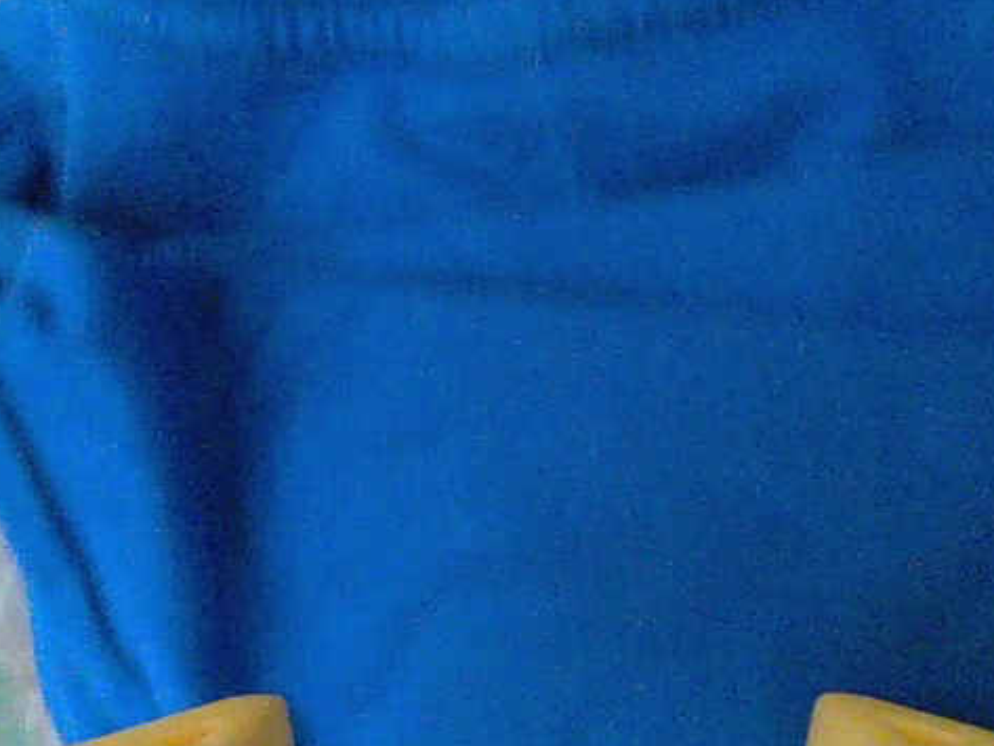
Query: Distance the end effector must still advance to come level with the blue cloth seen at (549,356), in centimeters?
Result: 3.8 cm
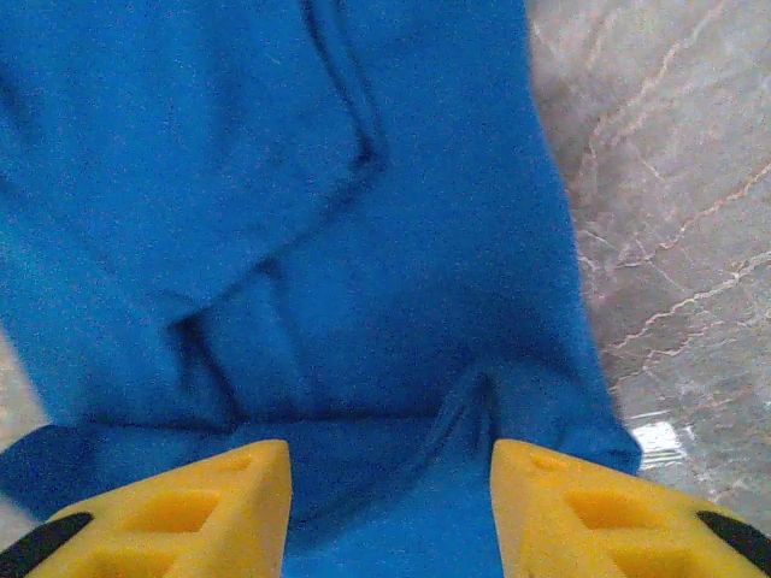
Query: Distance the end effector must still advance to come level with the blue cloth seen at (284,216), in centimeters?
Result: 7.8 cm
